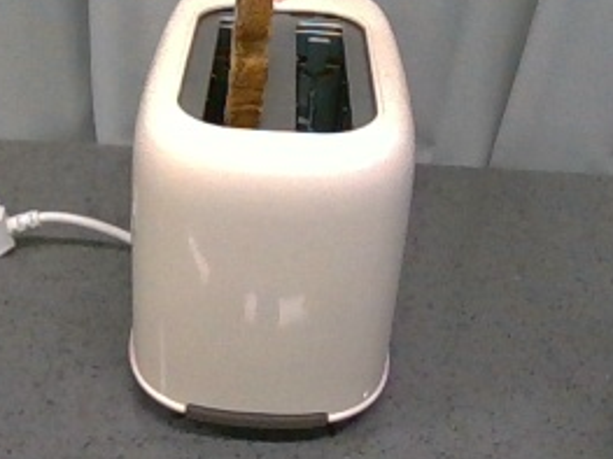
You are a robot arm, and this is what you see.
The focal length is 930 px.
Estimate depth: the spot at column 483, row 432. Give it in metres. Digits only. 0.491
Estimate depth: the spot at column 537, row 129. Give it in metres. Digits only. 0.708
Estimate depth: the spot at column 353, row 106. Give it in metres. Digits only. 0.436
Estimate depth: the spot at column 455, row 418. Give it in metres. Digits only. 0.497
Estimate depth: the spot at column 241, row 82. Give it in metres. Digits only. 0.401
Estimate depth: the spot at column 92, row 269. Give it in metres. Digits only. 0.582
